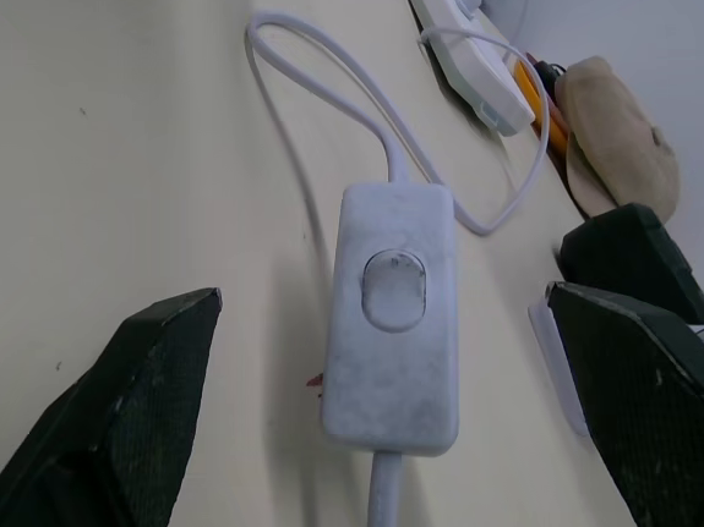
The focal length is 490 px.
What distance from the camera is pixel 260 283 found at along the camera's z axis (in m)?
0.13

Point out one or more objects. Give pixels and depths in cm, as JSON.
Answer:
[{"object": "switch", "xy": [392, 319], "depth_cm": 9.6}]

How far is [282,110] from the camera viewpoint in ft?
0.59

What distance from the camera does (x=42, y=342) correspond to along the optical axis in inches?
3.37

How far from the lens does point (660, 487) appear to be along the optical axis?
68 millimetres

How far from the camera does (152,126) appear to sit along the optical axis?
129 mm

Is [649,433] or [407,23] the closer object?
[649,433]

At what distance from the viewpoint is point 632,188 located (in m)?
0.47

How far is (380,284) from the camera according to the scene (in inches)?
3.92

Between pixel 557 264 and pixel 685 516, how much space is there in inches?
11.76

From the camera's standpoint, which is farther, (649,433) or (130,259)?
(130,259)

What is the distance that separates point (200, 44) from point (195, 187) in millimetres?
65

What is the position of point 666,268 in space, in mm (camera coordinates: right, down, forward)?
(188, 3, 290)

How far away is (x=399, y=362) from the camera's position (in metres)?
0.09

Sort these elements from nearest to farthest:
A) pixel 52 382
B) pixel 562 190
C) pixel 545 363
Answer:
pixel 52 382
pixel 545 363
pixel 562 190

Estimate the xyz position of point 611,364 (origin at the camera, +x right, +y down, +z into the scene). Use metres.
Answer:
(0.043, 0.017, 0.080)

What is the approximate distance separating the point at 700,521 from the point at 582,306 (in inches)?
1.48

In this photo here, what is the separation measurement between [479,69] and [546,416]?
0.756 ft
